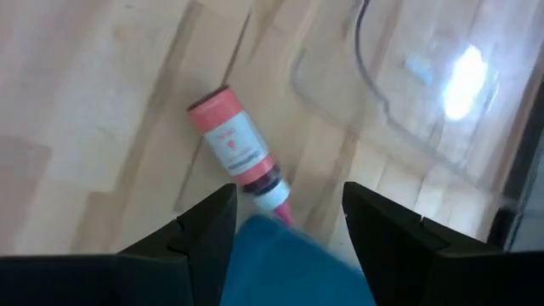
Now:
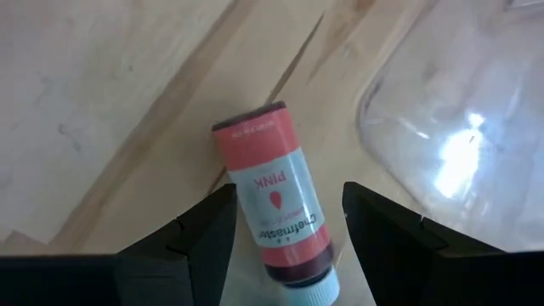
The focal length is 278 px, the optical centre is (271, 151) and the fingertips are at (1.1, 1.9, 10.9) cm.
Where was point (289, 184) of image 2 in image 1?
[238, 133]
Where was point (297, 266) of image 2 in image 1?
[256, 181]
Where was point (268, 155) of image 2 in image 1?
[220, 122]
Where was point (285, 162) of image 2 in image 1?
[233, 122]
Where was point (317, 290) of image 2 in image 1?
[273, 194]
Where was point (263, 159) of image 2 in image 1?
[217, 125]
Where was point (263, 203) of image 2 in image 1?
[225, 149]
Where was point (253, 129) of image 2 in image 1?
[210, 106]
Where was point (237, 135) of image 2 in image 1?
[199, 114]
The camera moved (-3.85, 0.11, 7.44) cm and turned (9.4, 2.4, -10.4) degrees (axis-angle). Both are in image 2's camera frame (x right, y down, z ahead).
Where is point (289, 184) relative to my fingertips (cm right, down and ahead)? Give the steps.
Match in image 1: (238, 133)
Lens distortion: small
Corrected for the turn = (238, 133) rotated by (-9.4, -2.4, 10.4) degrees = (226, 172)
Shift in x = 226 - 289 = -63 px
Pixels from centre = 226 - 271 = -45 px
Depth = (focal length · move right - pixels from centre · move ahead) / shift = (278 · (-3.85) - (-45) · 7.44) / (-63) = (-1070.3 - (-334.8)) / (-63) = -735.5 / (-63) = 11.7 cm
Right of the camera = (x - centre x) · depth / focal length = (289 - 271) · 11.7 / 278 = 0.8 cm
Down from the camera = (y - centre y) · depth / focal length = (184 - 151) · 11.7 / 278 = 1.4 cm
Offset = (right, down, depth) - fingertips = (0.8, 1.4, 11.7) - (1.1, 1.9, 10.9) = (-0.3, -0.5, 0.8) cm
Between the fingers? maybe
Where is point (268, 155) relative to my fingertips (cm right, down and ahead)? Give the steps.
Match in image 1: (220, 122)
Lens distortion: small
Corrected for the turn = (220, 122) rotated by (-9.4, -2.4, 10.4) degrees = (210, 158)
Shift in x = 210 - 268 = -58 px
Pixels from centre = 210 - 271 = -61 px
Depth = (focal length · move right - pixels from centre · move ahead) / shift = (278 · (-3.85) - (-61) · 7.44) / (-58) = (-1070.3 - (-453.84)) / (-58) = -616.46 / (-58) = 10.6 cm
Right of the camera = (x - centre x) · depth / focal length = (268 - 271) · 10.6 / 278 = -0.1 cm
Down from the camera = (y - centre y) · depth / focal length = (155 - 151) · 10.6 / 278 = 0.2 cm
Offset = (right, down, depth) - fingertips = (-0.1, 0.2, 10.6) - (1.1, 1.9, 10.9) = (-1.2, -1.7, -0.3) cm
Between the fingers? maybe
